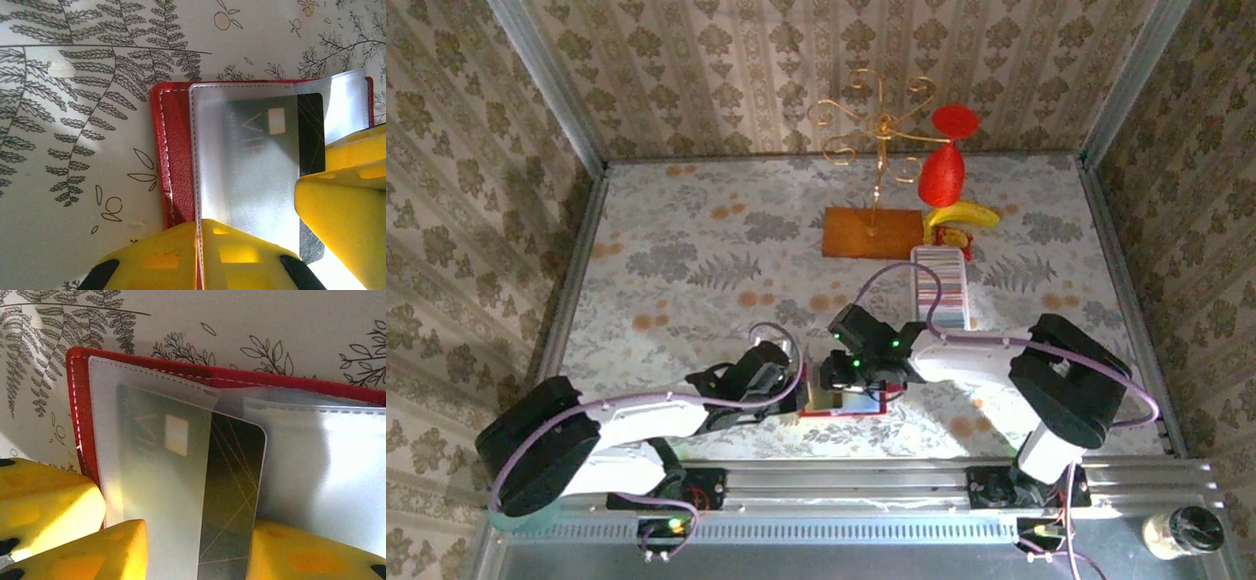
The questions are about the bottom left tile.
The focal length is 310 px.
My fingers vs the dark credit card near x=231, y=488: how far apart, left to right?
0.4 inches right
